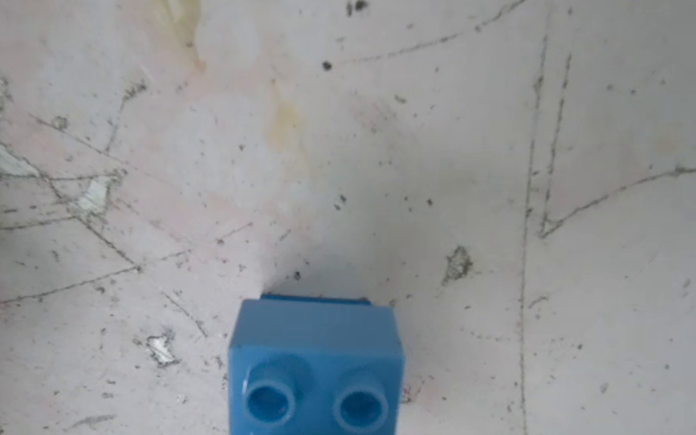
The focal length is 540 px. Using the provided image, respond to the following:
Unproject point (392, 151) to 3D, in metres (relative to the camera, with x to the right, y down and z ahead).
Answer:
(0.011, -0.015, 0.143)

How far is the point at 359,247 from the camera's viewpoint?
0.149 metres

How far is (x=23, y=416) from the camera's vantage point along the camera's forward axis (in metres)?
0.158

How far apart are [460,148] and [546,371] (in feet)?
0.226

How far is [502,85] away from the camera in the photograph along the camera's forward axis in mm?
140

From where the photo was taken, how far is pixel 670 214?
0.496 feet

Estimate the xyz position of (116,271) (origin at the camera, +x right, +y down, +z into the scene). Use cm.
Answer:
(-6.5, 1.4, 14.7)

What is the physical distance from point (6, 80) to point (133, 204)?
0.131 feet

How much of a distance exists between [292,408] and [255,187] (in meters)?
0.068

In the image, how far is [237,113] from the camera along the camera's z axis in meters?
0.138

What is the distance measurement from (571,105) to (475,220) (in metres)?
0.034

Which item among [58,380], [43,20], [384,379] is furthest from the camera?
[58,380]

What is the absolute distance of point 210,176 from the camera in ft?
0.466

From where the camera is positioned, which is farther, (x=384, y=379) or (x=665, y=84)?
(x=665, y=84)

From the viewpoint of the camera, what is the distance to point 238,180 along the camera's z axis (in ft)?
0.469

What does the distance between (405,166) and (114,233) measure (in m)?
0.080

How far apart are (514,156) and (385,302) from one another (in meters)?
0.049

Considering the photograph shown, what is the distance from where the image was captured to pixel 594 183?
14.8cm

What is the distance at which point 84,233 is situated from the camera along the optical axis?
144 mm

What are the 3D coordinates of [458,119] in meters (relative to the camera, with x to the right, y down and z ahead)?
(0.027, -0.021, 0.142)

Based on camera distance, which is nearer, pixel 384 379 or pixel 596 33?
pixel 384 379

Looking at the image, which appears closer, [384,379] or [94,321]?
[384,379]

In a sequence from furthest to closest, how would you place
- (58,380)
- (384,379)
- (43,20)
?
(58,380) > (43,20) > (384,379)
